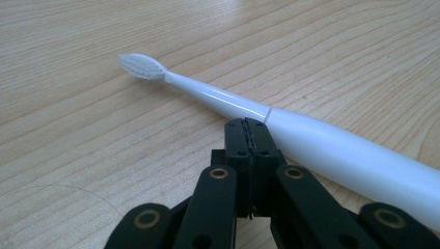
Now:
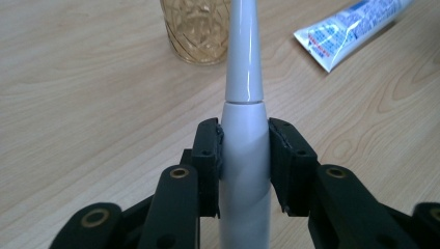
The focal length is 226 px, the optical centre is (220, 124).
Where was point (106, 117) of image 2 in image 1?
[162, 22]
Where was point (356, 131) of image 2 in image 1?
out of view
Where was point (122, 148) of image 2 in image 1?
[183, 60]
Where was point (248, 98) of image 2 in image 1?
moved
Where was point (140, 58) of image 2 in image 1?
out of view
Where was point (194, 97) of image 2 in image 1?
[280, 11]
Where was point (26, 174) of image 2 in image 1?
[54, 77]
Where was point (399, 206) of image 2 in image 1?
out of view
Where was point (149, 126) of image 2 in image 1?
[220, 37]
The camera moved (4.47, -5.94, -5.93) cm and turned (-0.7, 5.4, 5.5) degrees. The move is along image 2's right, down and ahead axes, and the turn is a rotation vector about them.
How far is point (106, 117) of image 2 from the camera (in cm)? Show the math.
Same point in image 1: (162, 22)
Lens distortion: small
Corrected for the turn = (162, 22) rotated by (0.7, -5.4, -5.5) degrees = (128, 23)
Disparity in y = 23 − 117 = -94 px
Pixels from centre = 23 − 124 = -101 px
Depth = (focal length × move down − pixels from centre × move ahead) / disparity = (226 × (-5.94) − (-101) × (-5.93)) / (-94) = (-1342.44 − 598.93) / (-94) = -1941.37 / (-94) = 20.7 cm
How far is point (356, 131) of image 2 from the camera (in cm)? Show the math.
Same point in image 1: out of view, so can't triangulate
Estimated depth ≈ 22.5 cm
